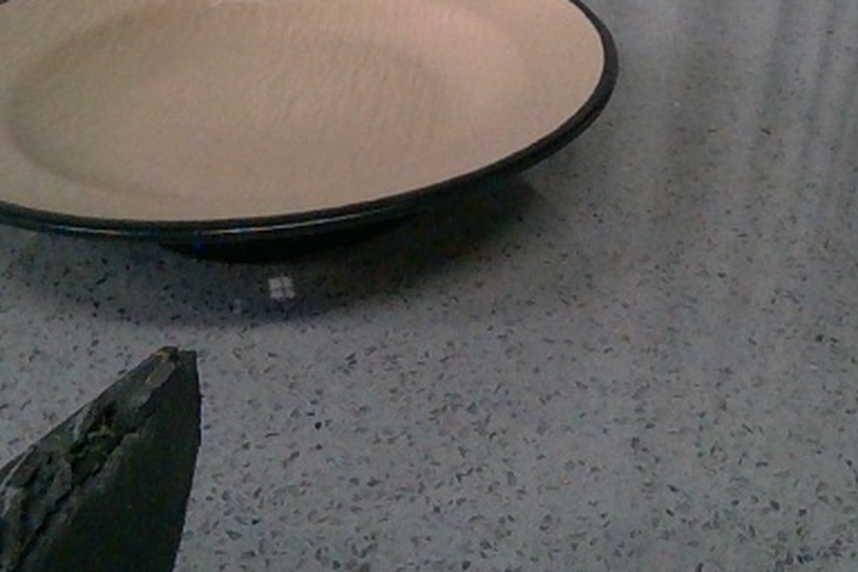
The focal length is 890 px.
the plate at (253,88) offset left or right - left: 9 cm
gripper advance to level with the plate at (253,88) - 22 cm
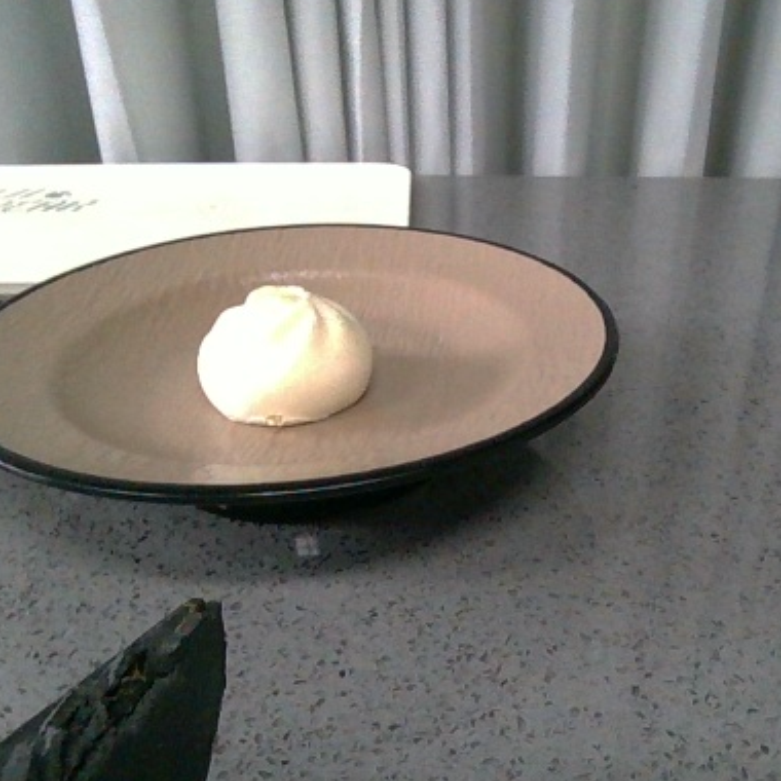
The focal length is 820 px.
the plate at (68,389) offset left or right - left: 14 cm
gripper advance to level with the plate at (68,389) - 17 cm
